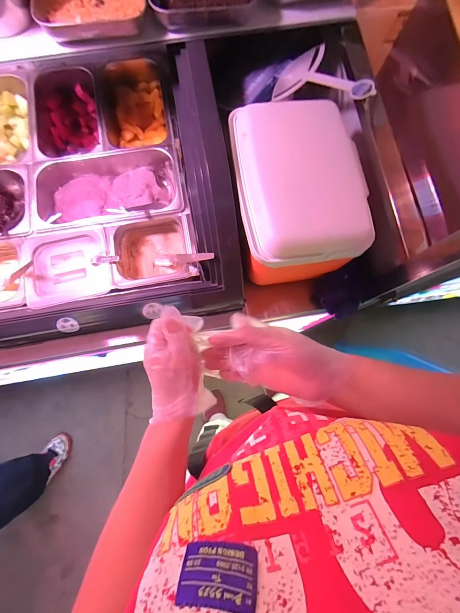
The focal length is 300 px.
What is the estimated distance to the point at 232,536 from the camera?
0.22 metres

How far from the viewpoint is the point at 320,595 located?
0.19 meters

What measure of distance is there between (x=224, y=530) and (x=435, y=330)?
174.9 cm

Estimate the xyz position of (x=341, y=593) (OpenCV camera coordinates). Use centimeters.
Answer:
(7.0, 17.9, 18.8)

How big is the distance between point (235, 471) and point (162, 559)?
0.266 feet

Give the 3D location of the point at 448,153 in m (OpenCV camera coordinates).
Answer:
(0.656, -0.458, 0.904)

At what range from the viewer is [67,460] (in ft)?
4.42

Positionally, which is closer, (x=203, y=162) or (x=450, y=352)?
(x=203, y=162)

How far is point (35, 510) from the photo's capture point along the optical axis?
1.27m

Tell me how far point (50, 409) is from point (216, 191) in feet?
4.36

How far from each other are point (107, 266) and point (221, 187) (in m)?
0.30

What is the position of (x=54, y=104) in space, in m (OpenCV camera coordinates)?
(-0.451, -0.519, 0.775)

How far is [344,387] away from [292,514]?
15.5cm

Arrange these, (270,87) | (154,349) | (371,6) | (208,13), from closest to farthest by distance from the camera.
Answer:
1. (154,349)
2. (208,13)
3. (270,87)
4. (371,6)

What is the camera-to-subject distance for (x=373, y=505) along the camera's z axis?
22.3cm

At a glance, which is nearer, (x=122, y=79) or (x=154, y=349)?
(x=154, y=349)

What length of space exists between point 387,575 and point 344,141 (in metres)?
0.60

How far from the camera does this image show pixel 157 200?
733 millimetres

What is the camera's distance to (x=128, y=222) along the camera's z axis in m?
0.67

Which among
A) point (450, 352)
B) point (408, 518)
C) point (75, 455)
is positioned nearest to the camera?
point (408, 518)

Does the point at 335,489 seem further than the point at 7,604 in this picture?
No

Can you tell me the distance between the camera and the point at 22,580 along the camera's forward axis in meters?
1.19

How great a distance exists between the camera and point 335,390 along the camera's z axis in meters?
0.35
